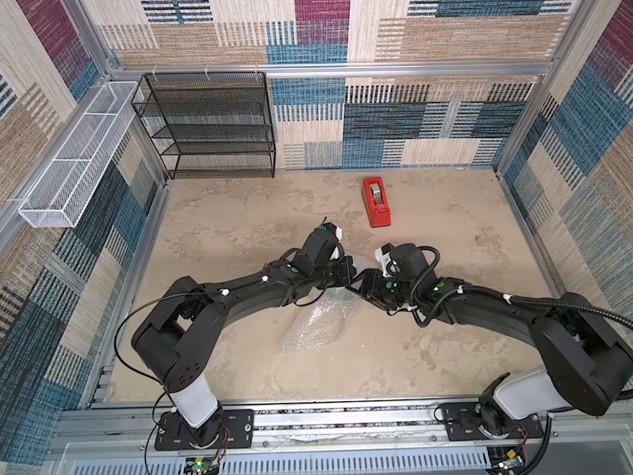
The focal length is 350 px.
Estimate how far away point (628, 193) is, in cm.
75.3
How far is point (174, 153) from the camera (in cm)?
117.6
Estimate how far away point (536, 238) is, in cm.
108.5
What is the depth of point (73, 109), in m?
0.827
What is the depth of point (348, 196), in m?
1.164
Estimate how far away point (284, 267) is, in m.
0.680
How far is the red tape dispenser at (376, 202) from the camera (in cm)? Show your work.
Real size ≈ 16.2 cm
Opposite edges: (369, 176), (383, 227)
Size in the image = √((383 − 369)² + (227 − 176)²) = 53 px
Distance = focal length × real size ÷ size in the image = 350 × 16.2 ÷ 53 = 107.0 cm
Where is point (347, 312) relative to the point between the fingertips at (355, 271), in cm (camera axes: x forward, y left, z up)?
-4.0, 2.3, -9.0
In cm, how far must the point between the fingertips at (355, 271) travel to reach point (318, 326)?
16.5
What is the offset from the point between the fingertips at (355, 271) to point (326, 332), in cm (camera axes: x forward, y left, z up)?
-1.3, 7.3, -14.8
